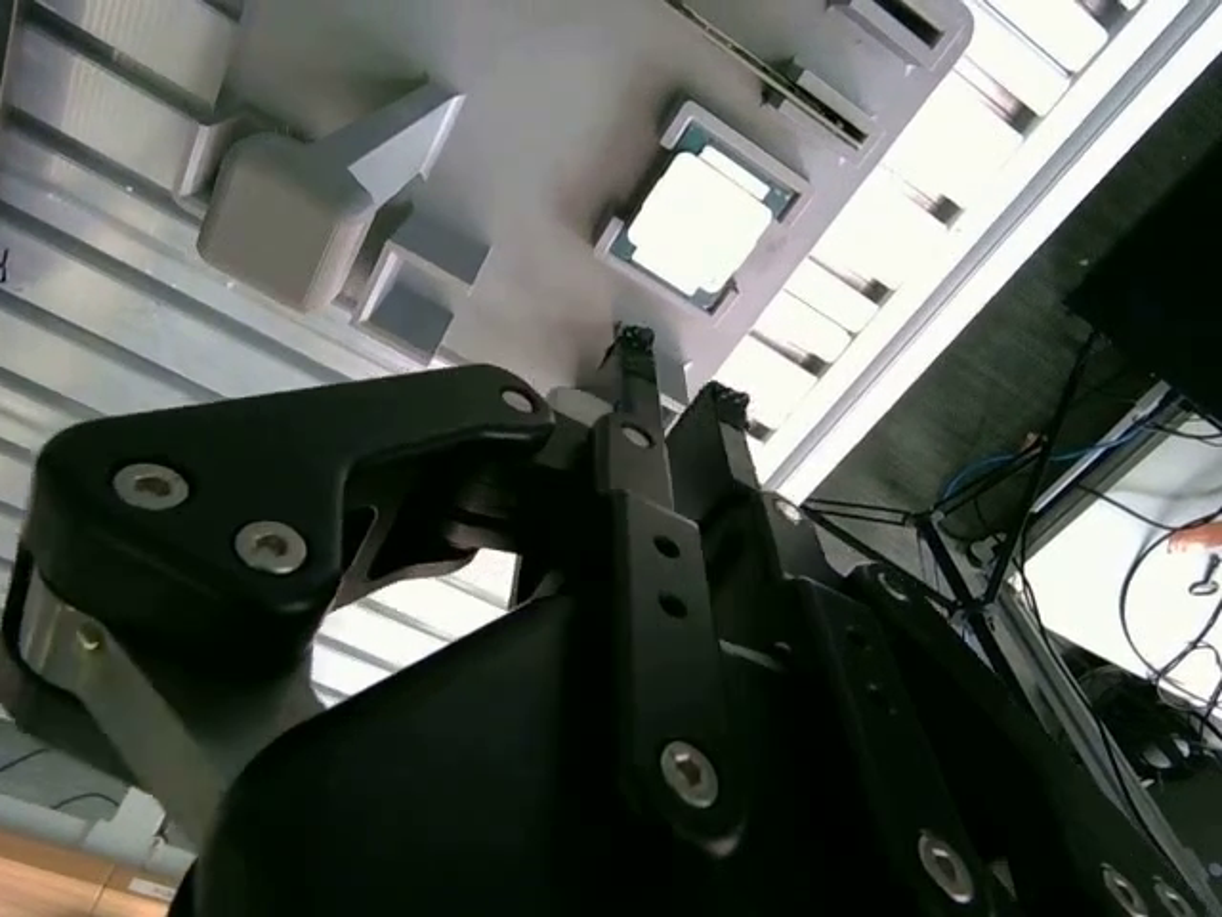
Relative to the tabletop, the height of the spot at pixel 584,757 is twenty-five centimetres.
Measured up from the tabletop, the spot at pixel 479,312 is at zero centimetres.
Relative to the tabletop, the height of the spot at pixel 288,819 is twenty-seven centimetres.
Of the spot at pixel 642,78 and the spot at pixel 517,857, the spot at pixel 642,78 is lower.
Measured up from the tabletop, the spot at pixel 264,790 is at twenty-six centimetres.
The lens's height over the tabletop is thirty centimetres.
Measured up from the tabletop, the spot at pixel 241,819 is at twenty-seven centimetres.
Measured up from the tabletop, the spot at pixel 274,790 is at twenty-six centimetres.
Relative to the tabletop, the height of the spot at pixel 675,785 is twenty-six centimetres.
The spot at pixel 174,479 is twenty-four centimetres above the tabletop.
